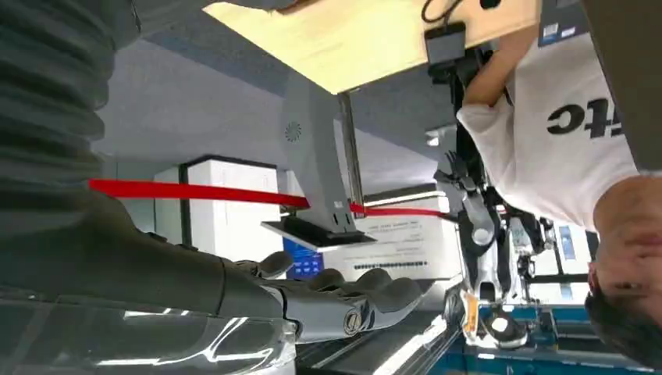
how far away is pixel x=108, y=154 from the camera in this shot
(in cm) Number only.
308.5
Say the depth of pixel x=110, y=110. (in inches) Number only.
88.4
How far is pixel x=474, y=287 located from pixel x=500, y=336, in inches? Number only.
14.4
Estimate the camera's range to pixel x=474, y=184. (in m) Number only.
1.773
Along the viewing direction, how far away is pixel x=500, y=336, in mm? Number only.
1821
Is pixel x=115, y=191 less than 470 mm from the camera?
no
